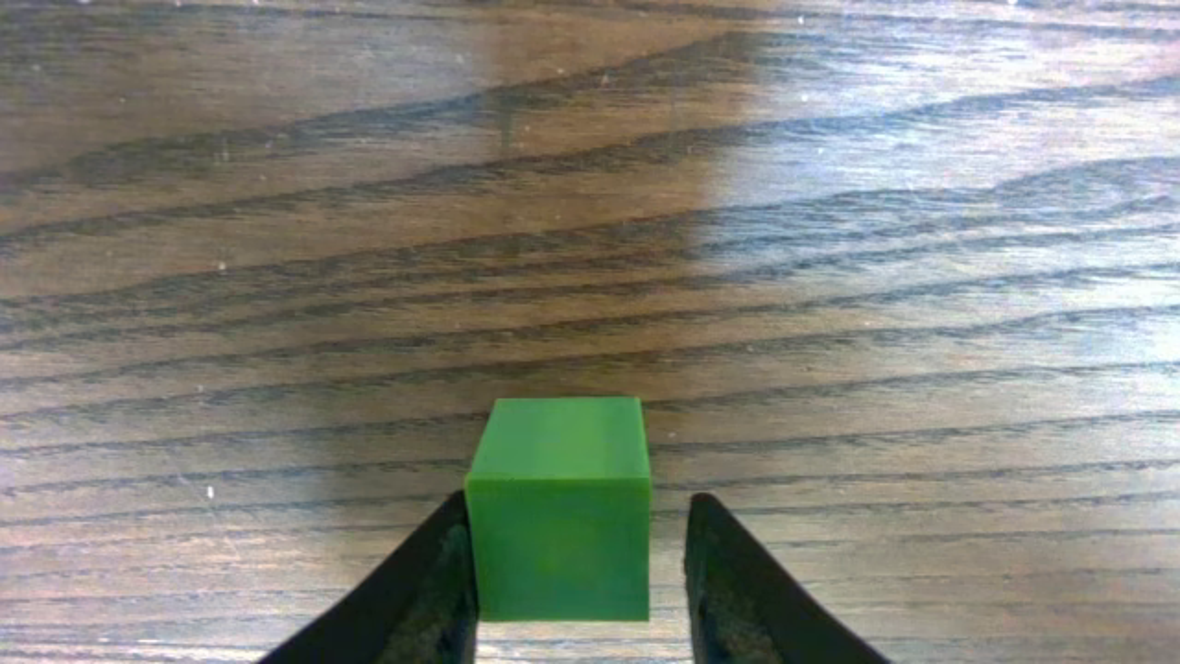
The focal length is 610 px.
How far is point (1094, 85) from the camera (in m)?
0.09
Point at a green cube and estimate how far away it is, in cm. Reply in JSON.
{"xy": [559, 480], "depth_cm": 8.1}
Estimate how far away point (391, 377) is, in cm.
10.7
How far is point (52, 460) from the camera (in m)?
0.11
